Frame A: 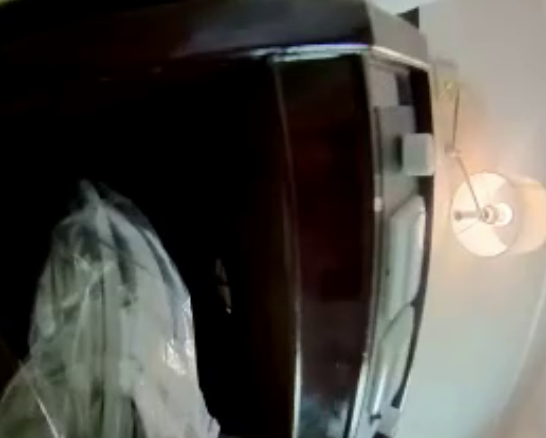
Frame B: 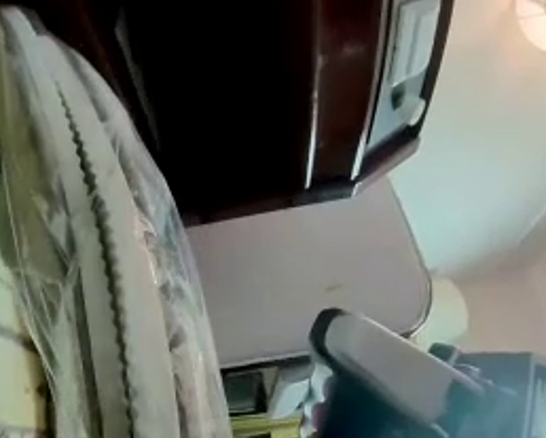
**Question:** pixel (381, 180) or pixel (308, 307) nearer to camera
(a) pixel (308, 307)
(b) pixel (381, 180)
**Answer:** a

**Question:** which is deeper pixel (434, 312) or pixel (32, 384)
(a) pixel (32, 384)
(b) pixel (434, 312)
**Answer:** b

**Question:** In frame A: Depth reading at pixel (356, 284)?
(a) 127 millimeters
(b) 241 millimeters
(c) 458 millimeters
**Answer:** b

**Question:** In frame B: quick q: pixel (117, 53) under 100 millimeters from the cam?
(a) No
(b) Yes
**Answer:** a

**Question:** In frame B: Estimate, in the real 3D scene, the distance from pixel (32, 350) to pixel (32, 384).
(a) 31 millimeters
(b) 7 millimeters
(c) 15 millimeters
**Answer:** a

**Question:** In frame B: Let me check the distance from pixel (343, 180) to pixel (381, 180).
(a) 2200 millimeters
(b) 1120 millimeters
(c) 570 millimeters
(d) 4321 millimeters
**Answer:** c

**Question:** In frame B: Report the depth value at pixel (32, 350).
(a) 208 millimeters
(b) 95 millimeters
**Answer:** a

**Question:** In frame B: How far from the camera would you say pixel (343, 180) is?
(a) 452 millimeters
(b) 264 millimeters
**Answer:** a

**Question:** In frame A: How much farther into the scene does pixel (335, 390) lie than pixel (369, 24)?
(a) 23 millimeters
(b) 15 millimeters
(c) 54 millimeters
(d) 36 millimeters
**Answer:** c

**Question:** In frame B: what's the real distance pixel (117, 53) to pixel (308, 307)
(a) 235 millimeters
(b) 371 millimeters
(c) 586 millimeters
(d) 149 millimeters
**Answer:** c

